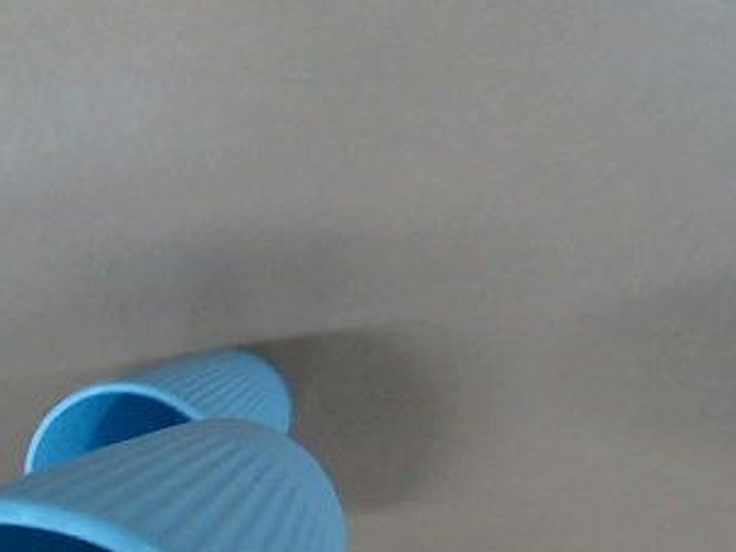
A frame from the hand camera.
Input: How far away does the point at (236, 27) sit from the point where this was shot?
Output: 397 mm.
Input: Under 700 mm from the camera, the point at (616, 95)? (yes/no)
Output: Yes.
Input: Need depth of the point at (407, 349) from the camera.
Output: 407 mm.
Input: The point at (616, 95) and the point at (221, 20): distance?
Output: 165 mm.
